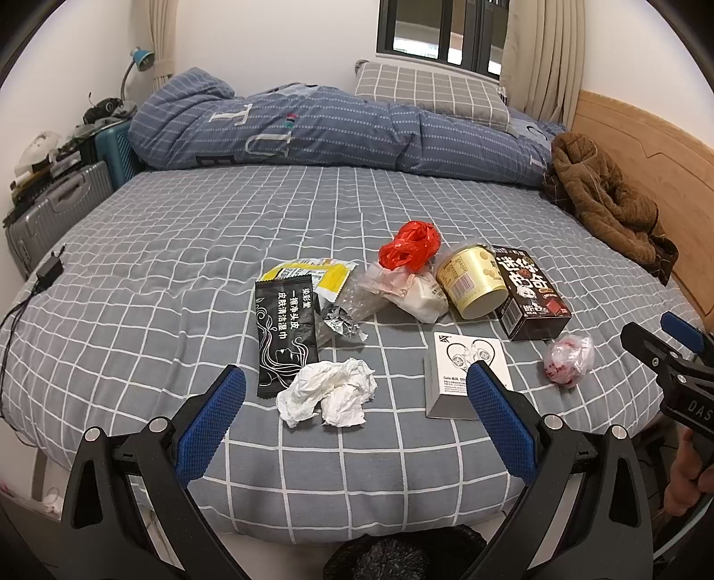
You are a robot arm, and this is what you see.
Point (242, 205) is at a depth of fifty-four centimetres.
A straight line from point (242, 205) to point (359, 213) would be twenty-five centimetres long.
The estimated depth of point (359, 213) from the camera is fifty-two centimetres.
